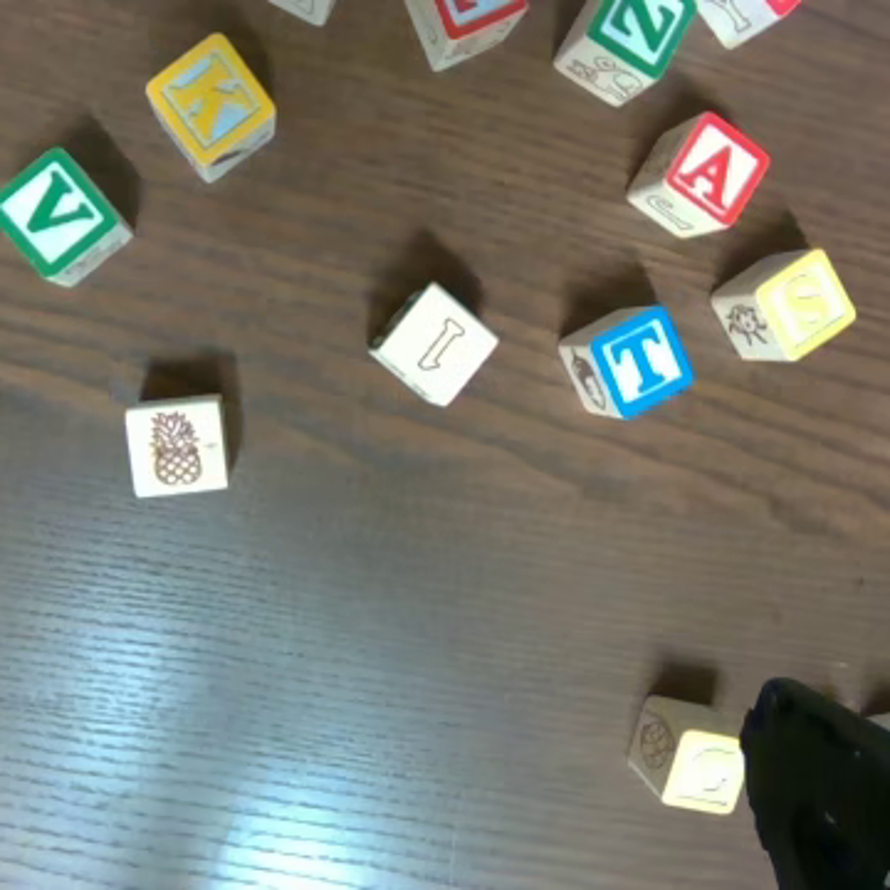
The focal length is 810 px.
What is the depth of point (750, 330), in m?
0.294
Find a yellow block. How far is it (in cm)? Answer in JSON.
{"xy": [804, 300], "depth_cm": 28.0}
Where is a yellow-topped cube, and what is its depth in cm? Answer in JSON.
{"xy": [211, 102], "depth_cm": 24.9}
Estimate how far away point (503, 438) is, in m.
0.305
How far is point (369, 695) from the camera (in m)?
0.311
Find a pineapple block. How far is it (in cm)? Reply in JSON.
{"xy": [174, 428], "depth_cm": 26.0}
